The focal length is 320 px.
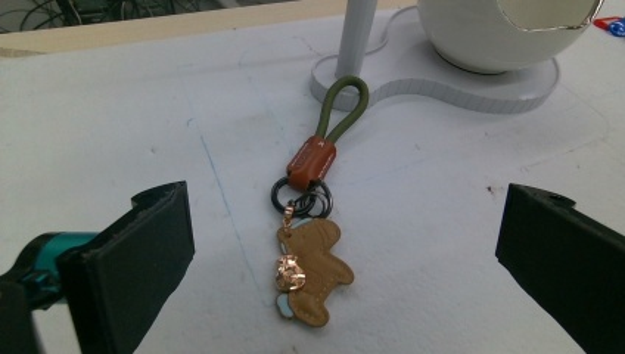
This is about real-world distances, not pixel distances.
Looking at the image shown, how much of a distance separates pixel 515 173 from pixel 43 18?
2.000 m

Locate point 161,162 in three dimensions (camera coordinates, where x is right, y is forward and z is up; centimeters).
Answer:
(-10.0, 21.1, 0.9)

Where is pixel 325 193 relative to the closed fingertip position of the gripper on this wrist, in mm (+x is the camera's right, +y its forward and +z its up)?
(-2, 84, -3)

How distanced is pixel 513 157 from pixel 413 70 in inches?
4.24

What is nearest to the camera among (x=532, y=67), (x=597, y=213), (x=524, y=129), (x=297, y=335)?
(x=297, y=335)

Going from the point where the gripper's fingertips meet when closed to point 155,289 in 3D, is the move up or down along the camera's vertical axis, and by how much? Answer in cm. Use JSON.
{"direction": "down", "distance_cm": 1.8}

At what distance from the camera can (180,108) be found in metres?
0.244

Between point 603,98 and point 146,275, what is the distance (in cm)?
40.9

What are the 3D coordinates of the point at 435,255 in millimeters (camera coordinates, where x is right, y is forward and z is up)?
(73, 190, -47)

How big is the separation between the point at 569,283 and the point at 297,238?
129 mm

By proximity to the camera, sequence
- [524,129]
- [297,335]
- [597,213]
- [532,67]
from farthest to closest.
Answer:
[532,67] > [524,129] > [597,213] > [297,335]

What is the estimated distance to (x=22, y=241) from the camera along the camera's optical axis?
0.565 feet

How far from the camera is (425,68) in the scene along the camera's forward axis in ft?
0.923

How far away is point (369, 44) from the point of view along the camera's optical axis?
30.3 cm

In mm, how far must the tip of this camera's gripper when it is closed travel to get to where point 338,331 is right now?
84

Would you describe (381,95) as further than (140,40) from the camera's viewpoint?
No

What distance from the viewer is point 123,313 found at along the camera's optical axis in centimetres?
5.9

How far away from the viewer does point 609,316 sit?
6.3cm

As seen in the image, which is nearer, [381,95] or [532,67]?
[381,95]

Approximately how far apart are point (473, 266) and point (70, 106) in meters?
0.297

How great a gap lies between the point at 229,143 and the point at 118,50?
0.494 feet

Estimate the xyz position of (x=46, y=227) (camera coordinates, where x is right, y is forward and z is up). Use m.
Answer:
(-0.149, 0.178, -0.029)

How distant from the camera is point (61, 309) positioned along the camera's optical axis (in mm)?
152

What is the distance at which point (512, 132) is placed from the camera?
264 millimetres

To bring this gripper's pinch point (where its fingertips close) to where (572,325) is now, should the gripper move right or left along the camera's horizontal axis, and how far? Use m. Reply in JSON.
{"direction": "right", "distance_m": 0.049}

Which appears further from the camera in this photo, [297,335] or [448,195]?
[448,195]

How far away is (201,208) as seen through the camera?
19.4 cm
